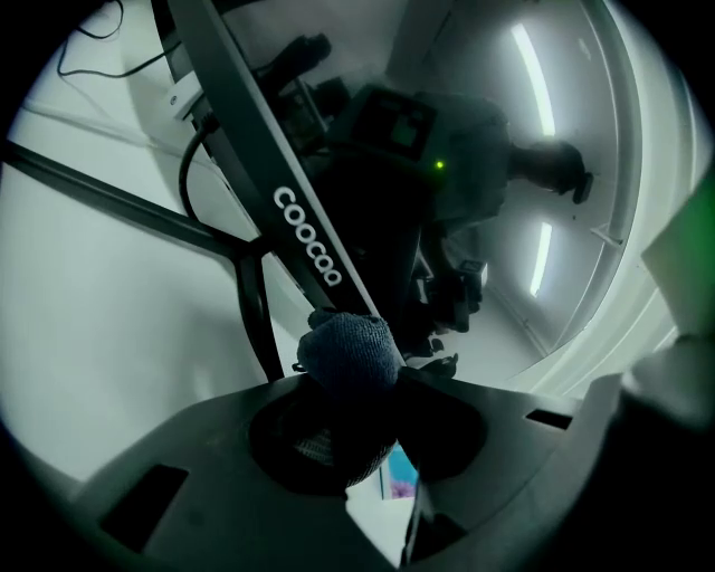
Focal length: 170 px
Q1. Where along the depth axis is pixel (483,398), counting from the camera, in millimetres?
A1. The range from the camera to pixel (483,398) is 46 millimetres.

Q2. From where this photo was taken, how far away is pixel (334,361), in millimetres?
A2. The camera is separated from pixel (334,361) by 68 millimetres.

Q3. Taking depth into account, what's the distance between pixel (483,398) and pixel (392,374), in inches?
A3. The estimated distance from pixel (392,374) to pixel (483,398) is 1.6 inches.

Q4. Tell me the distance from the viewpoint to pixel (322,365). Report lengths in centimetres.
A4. Pixel (322,365) has a depth from the camera of 7.0 centimetres.

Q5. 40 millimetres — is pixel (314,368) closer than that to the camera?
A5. no

